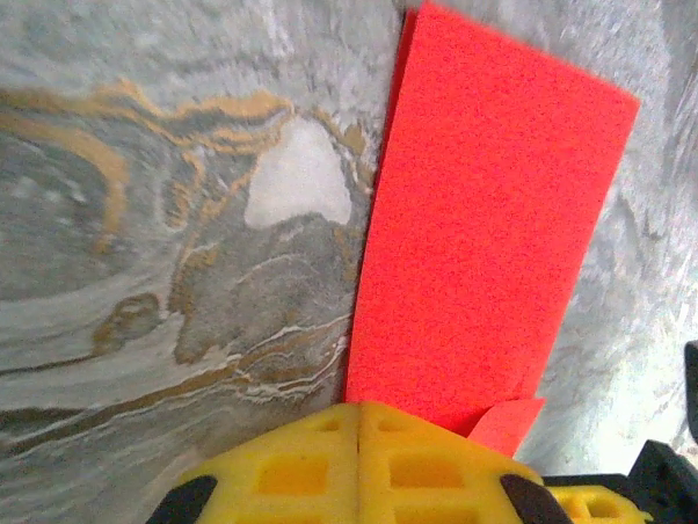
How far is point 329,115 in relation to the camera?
0.244ft

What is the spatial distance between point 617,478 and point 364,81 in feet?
0.60

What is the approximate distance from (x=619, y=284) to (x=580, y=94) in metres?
0.12

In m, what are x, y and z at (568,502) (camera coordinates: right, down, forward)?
(0.082, 0.090, 0.169)

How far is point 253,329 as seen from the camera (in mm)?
77

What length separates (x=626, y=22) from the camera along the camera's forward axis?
13.3 cm

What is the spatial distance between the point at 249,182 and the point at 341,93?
2.2 centimetres

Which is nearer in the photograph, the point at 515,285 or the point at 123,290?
the point at 123,290

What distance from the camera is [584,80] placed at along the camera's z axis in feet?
0.38

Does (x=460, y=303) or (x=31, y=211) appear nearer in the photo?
(x=31, y=211)

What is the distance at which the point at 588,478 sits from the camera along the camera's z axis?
17.8 centimetres

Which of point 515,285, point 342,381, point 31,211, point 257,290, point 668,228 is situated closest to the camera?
point 31,211

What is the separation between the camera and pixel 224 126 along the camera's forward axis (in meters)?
0.06

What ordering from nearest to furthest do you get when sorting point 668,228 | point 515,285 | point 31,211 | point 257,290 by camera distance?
point 31,211 → point 257,290 → point 515,285 → point 668,228

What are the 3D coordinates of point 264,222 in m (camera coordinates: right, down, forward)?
(-0.013, -0.006, 0.072)

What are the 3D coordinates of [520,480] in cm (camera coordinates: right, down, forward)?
(2.3, 3.0, 6.2)

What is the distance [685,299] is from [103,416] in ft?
1.23

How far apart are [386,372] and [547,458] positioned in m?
0.16

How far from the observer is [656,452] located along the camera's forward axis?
0.19 metres

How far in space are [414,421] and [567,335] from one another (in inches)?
4.92

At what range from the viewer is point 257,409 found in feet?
0.27

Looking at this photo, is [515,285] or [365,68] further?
[515,285]

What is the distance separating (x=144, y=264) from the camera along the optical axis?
2.44 inches
